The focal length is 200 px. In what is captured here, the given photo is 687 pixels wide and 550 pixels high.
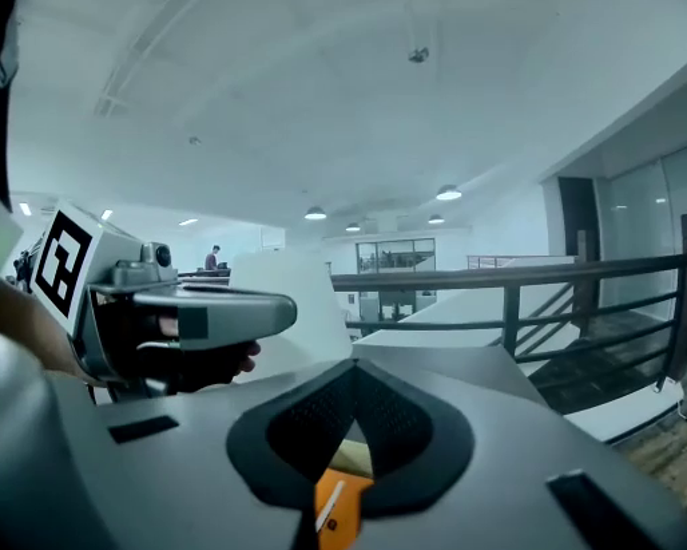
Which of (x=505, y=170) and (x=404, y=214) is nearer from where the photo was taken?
(x=505, y=170)

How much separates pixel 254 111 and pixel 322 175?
219.5 centimetres

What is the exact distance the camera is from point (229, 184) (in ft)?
13.841

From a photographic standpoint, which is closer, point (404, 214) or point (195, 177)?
point (195, 177)

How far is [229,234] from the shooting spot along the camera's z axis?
260.32 inches

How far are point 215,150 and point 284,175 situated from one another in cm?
157.9

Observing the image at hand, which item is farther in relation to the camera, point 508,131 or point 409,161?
point 409,161

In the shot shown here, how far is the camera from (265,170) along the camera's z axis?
3993mm

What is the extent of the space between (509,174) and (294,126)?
156.57 inches

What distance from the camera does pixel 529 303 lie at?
177.2 cm

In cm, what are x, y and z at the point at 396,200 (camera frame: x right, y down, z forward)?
(161.6, -231.1, 584.5)

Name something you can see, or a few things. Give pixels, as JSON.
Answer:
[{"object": "packet", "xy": [336, 506]}]

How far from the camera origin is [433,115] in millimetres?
2723

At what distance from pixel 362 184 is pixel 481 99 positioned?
10.790 ft

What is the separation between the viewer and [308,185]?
479.8 cm

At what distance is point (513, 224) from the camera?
3308 mm

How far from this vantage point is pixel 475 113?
2.510 m

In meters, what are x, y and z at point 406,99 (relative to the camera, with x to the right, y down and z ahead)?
(0.952, -2.723, 2.418)
